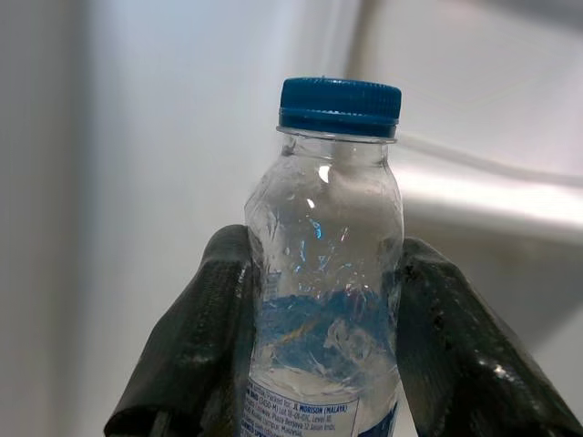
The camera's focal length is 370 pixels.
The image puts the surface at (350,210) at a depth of 8.6 cm.
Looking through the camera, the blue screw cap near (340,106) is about 7.6 cm away.
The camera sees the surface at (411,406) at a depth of 7.5 cm.
